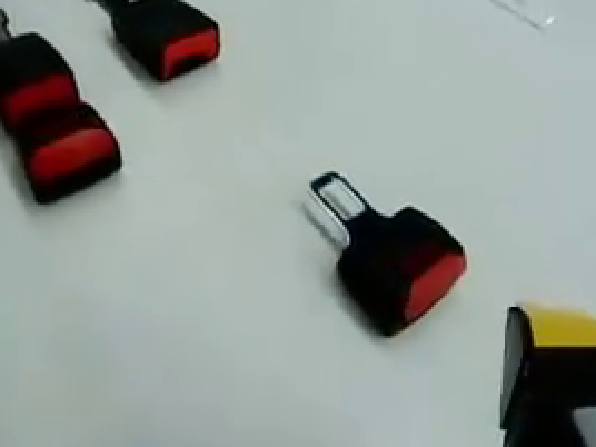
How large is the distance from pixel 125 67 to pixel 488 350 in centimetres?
28.6

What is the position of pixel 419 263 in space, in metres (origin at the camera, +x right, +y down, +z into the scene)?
(0.057, 0.020, 0.217)

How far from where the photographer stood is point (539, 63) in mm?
409

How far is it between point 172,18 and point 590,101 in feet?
1.27

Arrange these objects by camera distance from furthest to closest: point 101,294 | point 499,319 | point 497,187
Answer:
point 497,187, point 499,319, point 101,294

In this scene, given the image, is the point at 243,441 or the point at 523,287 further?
the point at 523,287

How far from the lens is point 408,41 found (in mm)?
382

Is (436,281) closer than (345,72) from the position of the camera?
Yes

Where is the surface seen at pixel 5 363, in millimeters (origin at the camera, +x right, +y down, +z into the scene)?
(-122, 69, 173)

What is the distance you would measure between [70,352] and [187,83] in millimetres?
192

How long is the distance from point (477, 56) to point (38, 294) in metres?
0.39

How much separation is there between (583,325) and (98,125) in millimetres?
227

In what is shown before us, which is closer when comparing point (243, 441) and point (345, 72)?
point (243, 441)

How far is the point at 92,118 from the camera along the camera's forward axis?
0.23 metres

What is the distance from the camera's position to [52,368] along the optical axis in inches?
7.04

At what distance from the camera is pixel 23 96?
8.74 inches

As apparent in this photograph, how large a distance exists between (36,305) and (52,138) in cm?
8.4

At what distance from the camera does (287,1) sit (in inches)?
15.20

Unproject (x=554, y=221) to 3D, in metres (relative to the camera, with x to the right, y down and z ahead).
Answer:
(0.172, 0.007, 0.284)

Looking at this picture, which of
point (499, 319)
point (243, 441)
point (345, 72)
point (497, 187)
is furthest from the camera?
point (345, 72)

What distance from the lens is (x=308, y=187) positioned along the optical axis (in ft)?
0.87

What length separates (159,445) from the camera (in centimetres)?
17.3

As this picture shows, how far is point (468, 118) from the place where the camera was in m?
0.33
